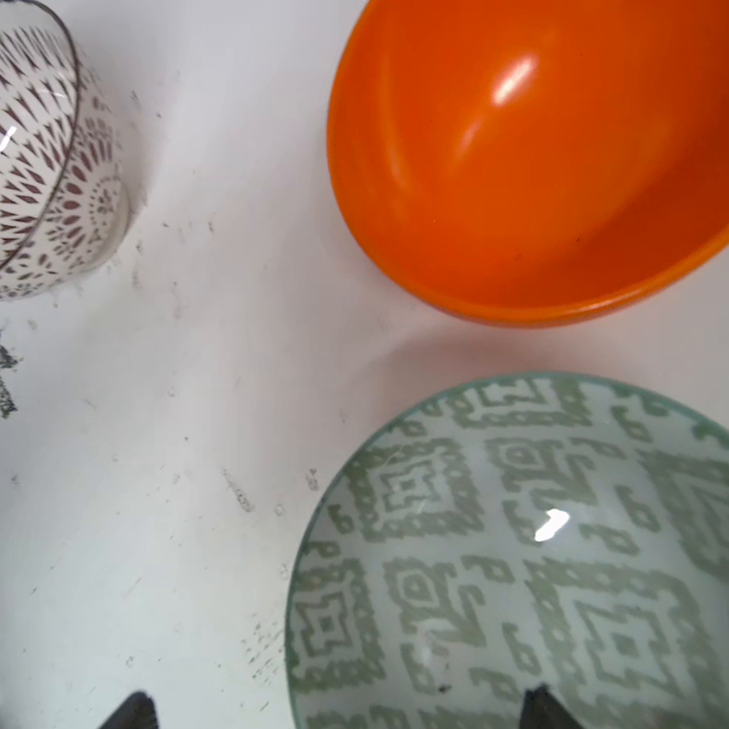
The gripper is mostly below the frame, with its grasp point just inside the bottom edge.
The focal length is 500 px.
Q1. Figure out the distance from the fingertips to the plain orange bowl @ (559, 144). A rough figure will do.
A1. The distance separating the plain orange bowl @ (559, 144) from the fingertips is 6 inches.

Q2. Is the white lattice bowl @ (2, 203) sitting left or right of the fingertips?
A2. Relative to my fingers, the white lattice bowl @ (2, 203) is on my left.

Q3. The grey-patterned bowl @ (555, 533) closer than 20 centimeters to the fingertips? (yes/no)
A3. Yes.

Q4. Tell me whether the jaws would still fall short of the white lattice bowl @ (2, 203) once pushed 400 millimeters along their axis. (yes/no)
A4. No.

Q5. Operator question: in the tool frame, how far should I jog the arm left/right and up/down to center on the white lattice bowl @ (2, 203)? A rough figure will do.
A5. The alignment correction needed for the white lattice bowl @ (2, 203) in the tool frame is 6 inches left and 3 inches up.

